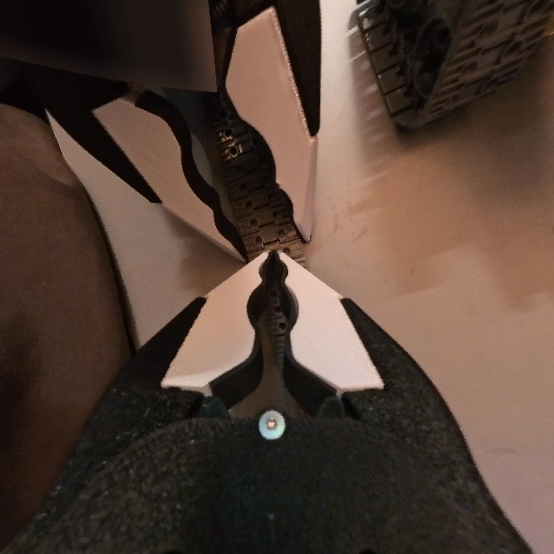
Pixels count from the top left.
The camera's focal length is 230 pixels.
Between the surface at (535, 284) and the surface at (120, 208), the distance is 0.281 meters.
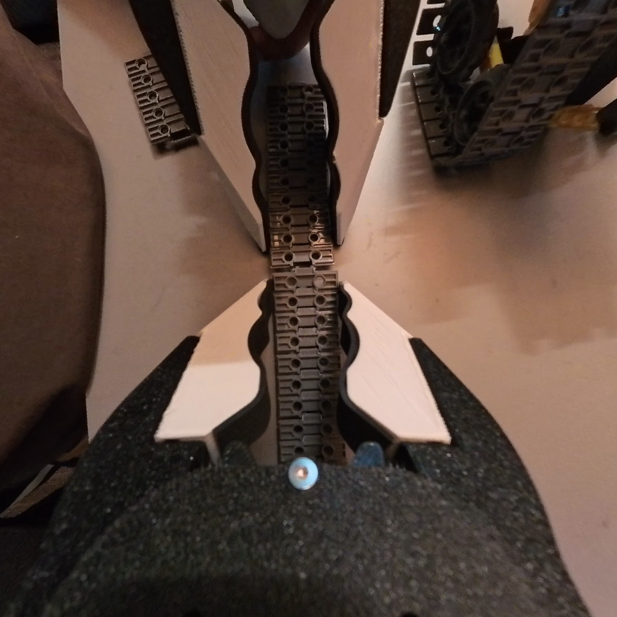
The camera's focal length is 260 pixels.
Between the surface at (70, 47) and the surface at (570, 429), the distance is 0.401 meters.
